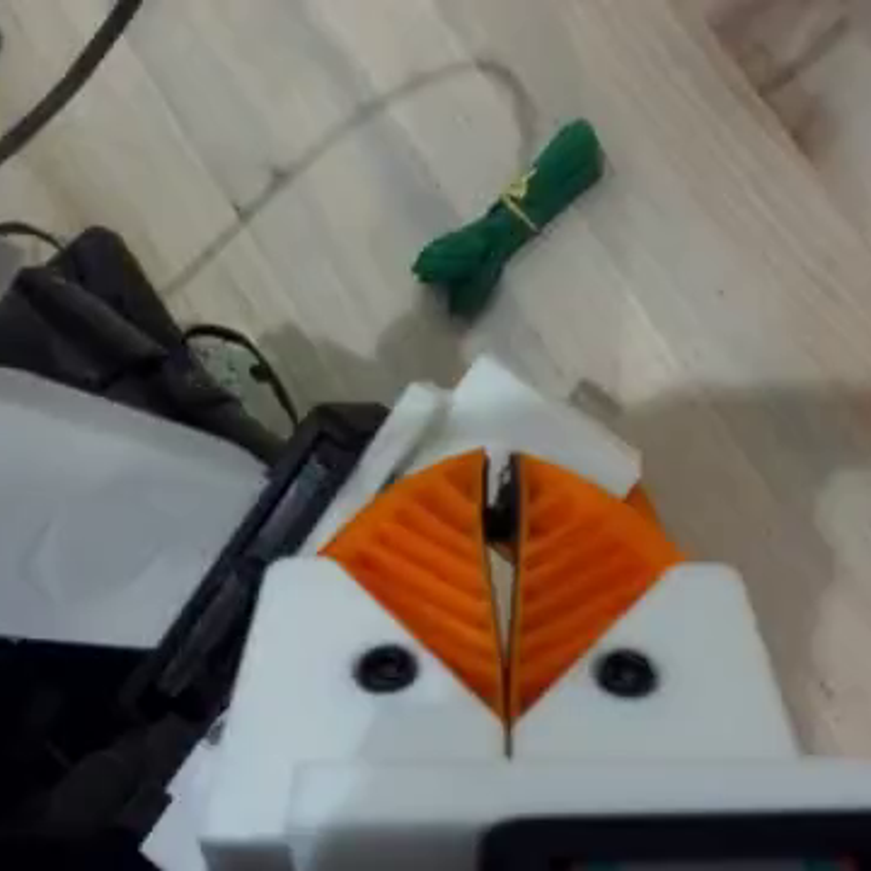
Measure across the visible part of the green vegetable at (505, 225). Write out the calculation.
Real size: about 9.6 cm
Opposite edges: (440, 291), (597, 134)
Size in the image = sqrt((597 - 440)^2 + (291 - 134)^2) = 222 px
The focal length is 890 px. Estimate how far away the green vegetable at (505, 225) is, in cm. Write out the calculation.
Depth = focal length * real size / size in the image = 890 * 9.6 / 222 = 38.5 cm
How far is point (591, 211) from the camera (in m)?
0.40
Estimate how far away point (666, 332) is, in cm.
39.4
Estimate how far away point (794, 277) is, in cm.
38.1
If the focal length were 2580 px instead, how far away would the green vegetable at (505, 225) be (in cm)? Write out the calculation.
Depth = focal length * real size / size in the image = 2580 * 9.6 / 222 = 111.6 cm
